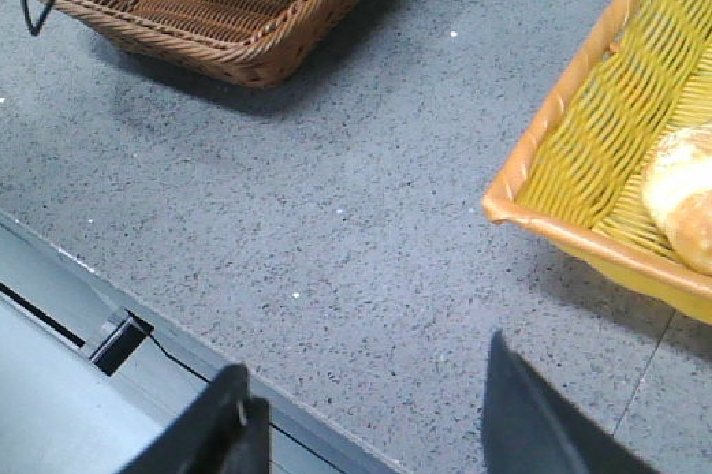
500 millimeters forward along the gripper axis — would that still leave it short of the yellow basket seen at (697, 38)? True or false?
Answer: False
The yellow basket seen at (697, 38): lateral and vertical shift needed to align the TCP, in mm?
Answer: 207 to the right / 31 up
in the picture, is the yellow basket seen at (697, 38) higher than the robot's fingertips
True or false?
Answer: True
